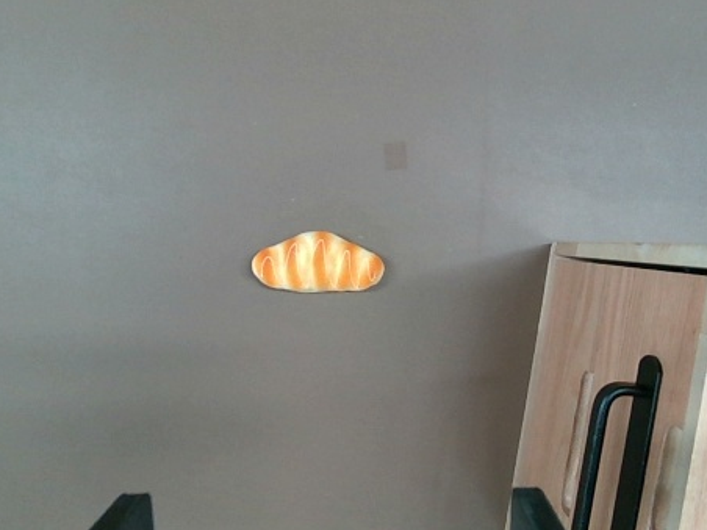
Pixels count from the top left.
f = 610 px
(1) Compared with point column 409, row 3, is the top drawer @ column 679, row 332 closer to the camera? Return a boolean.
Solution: True
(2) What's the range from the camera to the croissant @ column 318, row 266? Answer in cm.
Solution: Maybe 61.9 centimeters.
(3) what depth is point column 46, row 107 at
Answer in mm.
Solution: Looks like 656 millimeters.
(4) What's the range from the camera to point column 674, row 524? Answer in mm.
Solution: Maybe 331 millimeters.
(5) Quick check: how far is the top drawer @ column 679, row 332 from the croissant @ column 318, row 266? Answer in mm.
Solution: Looks like 350 millimeters.
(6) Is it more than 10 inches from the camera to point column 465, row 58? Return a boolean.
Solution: True
